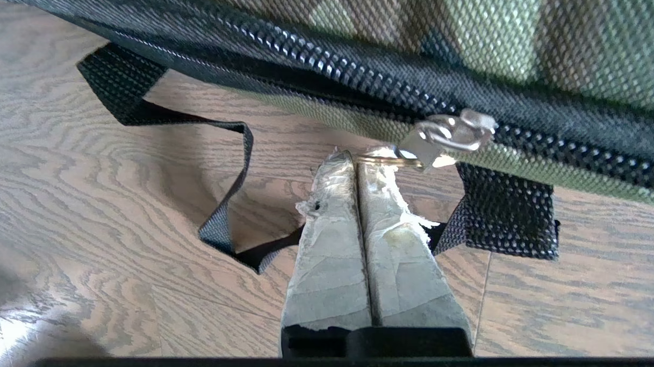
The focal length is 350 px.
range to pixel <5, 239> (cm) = 42.8
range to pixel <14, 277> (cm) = 44.5
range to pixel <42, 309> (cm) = 44.0
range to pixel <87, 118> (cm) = 32.0
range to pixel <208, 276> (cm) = 31.6
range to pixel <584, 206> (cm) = 19.6
